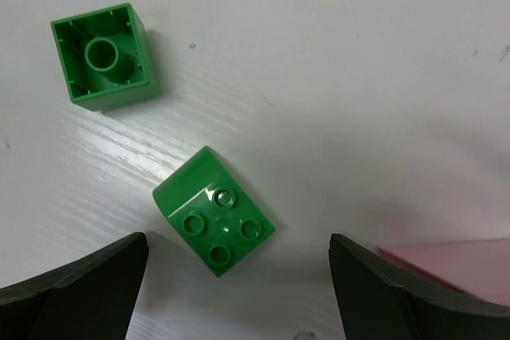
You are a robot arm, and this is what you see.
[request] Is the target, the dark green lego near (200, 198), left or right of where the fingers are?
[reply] left
